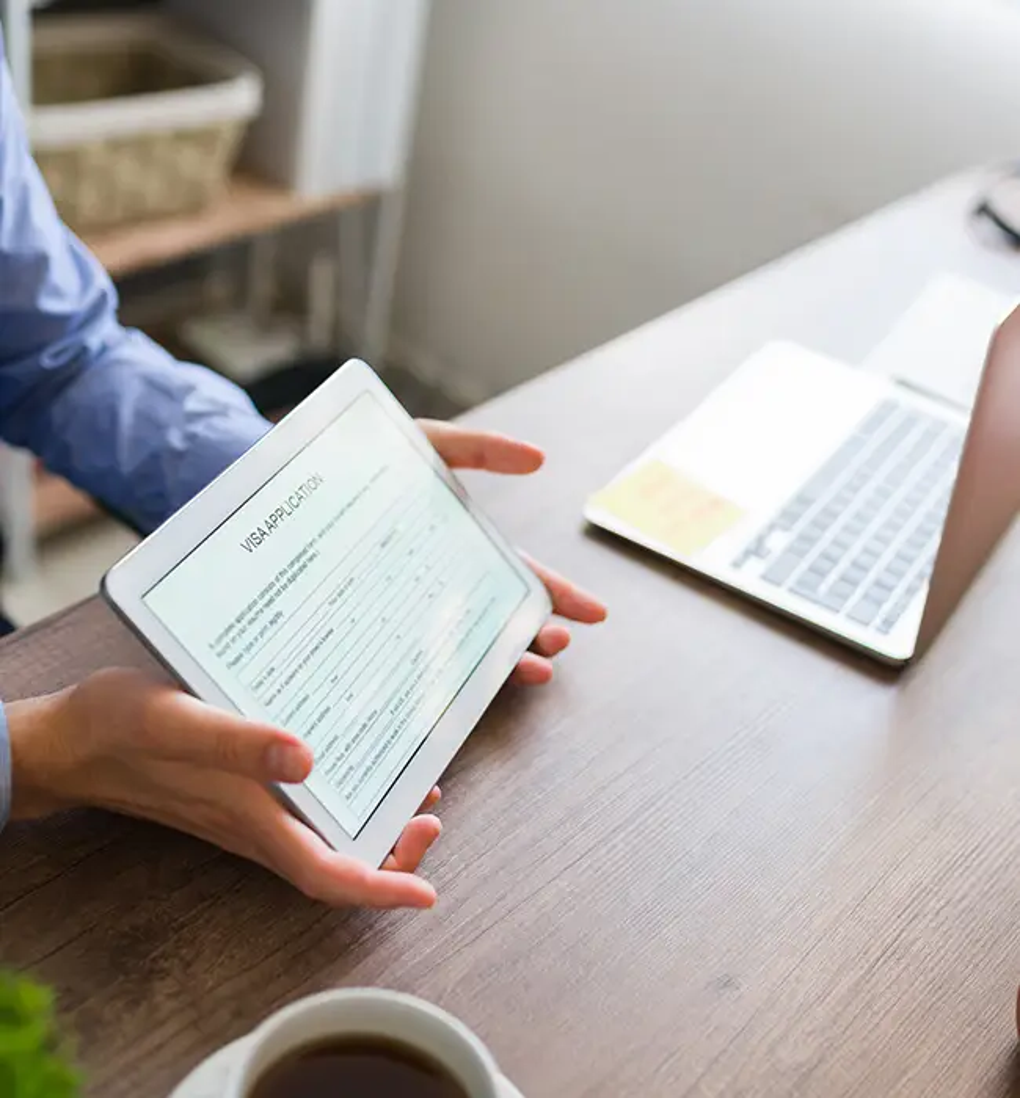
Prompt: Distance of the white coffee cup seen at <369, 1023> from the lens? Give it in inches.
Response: Depth: 32.0 inches.

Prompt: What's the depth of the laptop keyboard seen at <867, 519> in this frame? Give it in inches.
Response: The depth is 51.9 inches.

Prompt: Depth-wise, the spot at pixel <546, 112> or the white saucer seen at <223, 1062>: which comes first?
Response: It looks like the white saucer seen at <223, 1062> is nearer.

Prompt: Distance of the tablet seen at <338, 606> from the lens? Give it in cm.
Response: Close to 100.2 centimetres.

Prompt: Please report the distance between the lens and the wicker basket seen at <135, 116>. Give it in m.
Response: 2.047 metres, roughly.

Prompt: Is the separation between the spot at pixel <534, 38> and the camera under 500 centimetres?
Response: Yes.

